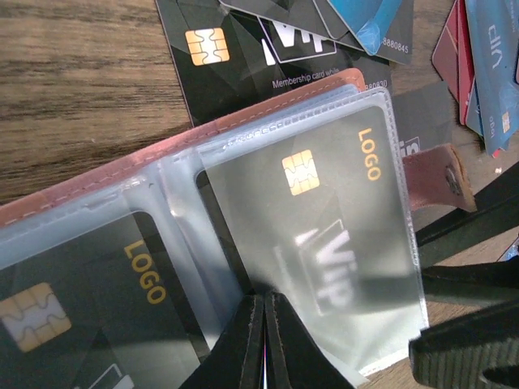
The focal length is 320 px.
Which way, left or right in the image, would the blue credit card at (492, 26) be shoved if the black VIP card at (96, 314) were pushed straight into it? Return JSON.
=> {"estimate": "right"}
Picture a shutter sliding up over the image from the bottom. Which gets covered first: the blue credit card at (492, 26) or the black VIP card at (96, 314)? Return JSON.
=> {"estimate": "the black VIP card"}
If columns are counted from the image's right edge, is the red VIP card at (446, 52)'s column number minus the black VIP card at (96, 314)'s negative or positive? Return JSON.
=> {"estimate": "negative"}
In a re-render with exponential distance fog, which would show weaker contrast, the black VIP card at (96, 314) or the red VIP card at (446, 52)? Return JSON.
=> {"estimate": "the red VIP card"}
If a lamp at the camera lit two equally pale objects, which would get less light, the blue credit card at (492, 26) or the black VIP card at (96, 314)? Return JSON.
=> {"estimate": "the blue credit card"}
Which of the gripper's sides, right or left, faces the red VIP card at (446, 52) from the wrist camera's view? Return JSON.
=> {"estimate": "right"}
